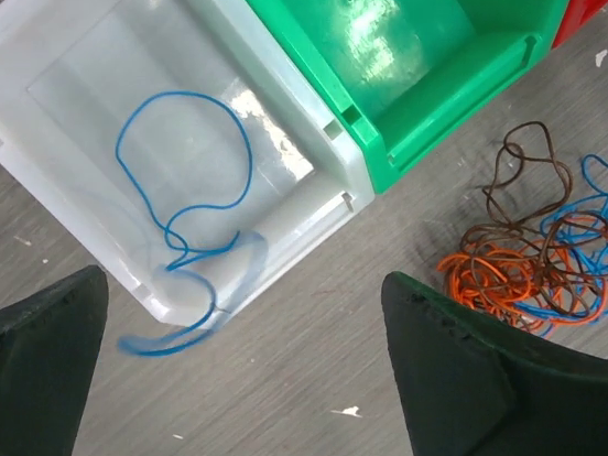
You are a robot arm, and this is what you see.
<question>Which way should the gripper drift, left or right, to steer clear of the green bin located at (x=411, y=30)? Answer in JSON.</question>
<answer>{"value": "left"}</answer>
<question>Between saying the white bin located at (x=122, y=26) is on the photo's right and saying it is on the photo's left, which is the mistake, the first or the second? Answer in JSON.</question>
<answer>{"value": "the first"}</answer>
